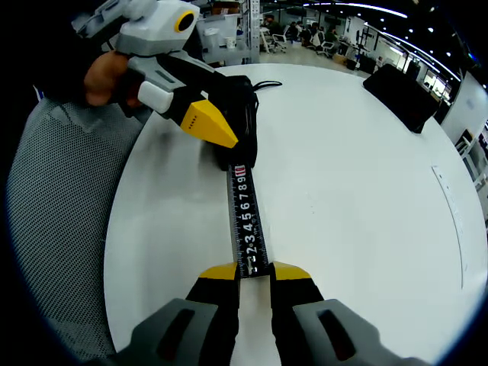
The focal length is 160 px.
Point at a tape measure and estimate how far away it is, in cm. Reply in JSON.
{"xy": [246, 229], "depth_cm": 12.5}
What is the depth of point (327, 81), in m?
0.334
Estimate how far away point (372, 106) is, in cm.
27.7
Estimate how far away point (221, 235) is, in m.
0.140
